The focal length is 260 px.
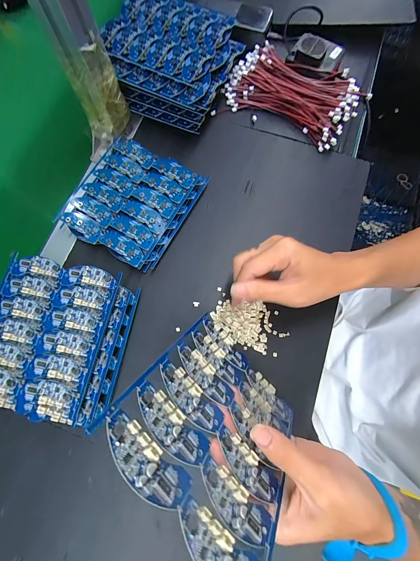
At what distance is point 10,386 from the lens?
272mm

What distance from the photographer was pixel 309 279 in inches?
9.65

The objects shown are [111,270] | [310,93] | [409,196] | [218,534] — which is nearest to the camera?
[218,534]

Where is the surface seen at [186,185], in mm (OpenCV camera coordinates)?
(-33, -132, 359)

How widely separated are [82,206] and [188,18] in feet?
0.98

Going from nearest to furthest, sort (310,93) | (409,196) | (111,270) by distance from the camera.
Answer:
(111,270), (310,93), (409,196)

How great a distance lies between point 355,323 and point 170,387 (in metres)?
0.37

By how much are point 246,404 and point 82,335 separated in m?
0.19

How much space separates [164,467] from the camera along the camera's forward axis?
0.502ft

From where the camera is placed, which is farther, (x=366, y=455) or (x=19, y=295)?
(x=366, y=455)

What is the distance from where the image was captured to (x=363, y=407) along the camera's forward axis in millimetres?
395

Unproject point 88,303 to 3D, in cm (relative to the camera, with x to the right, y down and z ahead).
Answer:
(-13.9, 2.6, 29.3)

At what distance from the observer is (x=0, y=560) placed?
26.3cm

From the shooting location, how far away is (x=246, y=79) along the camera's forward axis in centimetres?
41.2

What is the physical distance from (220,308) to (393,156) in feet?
4.32

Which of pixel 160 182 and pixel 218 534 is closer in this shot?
pixel 218 534

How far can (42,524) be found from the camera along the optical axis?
10.75 inches

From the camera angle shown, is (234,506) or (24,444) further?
(24,444)

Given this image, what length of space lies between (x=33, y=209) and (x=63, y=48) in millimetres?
645

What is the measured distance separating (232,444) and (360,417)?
0.31 metres

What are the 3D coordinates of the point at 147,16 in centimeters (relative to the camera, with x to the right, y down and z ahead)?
(-8.7, -36.8, 35.9)

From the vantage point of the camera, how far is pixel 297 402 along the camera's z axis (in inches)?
12.19

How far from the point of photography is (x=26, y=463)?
0.29 meters
